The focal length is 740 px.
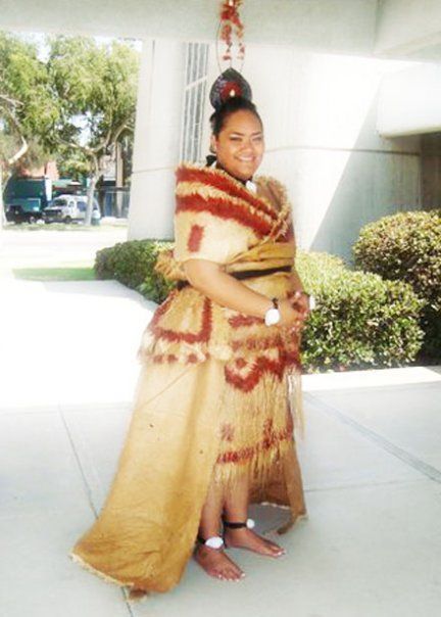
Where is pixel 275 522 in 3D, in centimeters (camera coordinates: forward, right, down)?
(362, 27, 104)

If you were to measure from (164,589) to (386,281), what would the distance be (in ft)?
16.5

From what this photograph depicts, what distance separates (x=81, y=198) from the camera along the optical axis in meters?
49.3

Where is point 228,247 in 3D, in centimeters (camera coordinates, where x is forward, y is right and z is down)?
(289, 3, -24)

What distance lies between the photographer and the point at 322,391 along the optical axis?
6160 mm

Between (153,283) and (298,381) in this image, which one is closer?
(298,381)

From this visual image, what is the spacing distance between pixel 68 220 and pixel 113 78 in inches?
469

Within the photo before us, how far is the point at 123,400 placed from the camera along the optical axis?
19.3 feet

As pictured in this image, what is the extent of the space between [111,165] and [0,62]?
29558 millimetres

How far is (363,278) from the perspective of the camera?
732cm

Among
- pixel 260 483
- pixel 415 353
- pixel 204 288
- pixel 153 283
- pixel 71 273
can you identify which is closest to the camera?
pixel 204 288

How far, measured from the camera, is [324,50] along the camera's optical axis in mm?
6621

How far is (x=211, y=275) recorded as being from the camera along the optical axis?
285 cm

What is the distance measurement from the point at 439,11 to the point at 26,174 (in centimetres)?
4912

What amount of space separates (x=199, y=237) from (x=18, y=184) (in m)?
47.4

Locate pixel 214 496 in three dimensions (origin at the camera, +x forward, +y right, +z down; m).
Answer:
(3.10, -0.02, 0.78)

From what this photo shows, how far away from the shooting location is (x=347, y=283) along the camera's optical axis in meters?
7.15

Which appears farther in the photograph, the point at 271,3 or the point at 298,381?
the point at 271,3

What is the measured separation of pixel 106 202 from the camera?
6144 cm

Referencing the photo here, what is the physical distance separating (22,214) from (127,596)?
1803 inches

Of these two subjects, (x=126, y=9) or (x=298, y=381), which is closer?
(x=298, y=381)

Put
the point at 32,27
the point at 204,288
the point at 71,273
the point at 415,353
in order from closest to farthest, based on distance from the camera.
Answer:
the point at 204,288
the point at 32,27
the point at 415,353
the point at 71,273

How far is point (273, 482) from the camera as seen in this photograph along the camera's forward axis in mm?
3518
